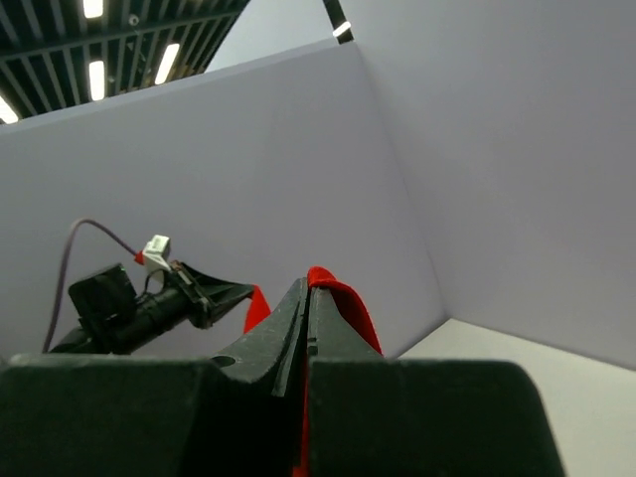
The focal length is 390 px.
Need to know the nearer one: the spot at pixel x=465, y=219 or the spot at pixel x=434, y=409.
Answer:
spot at pixel x=434, y=409
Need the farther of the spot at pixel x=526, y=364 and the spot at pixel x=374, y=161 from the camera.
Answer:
spot at pixel x=374, y=161
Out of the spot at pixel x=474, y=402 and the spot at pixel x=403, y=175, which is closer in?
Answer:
spot at pixel x=474, y=402
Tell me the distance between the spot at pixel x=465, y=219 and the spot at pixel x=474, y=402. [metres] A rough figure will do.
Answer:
1.05
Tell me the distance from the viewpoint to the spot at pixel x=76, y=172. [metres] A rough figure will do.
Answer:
0.76
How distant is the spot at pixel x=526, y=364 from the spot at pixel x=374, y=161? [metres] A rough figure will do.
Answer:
0.64
